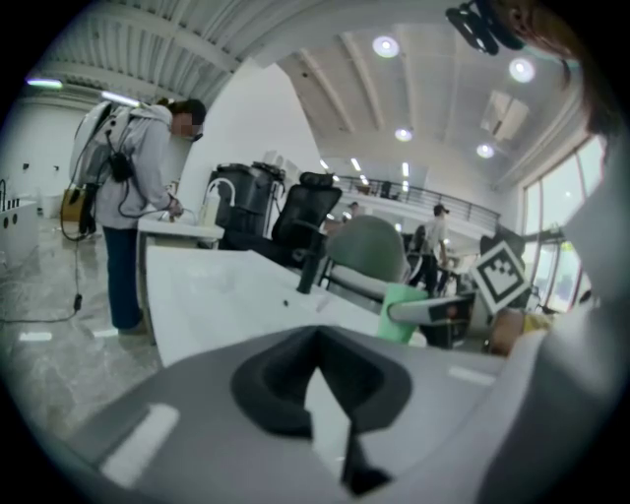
### Tell me the distance between the camera and pixel column 364, row 209.
Options: 279 centimetres | 2536 centimetres | 583 centimetres | 1216 centimetres
583 centimetres

### For my depth test, please say which of pixel column 275, row 270 and pixel column 379, row 172 is the farther object.
Options: pixel column 379, row 172 | pixel column 275, row 270
pixel column 379, row 172

### What's the z-distance of pixel column 200, row 336 from the camera?
Options: 16 centimetres | 6 centimetres | 10 centimetres | 4 centimetres
16 centimetres

### What distance separates pixel column 361, row 287 from the camera?
Options: 324 centimetres | 81 centimetres | 162 centimetres | 650 centimetres
81 centimetres

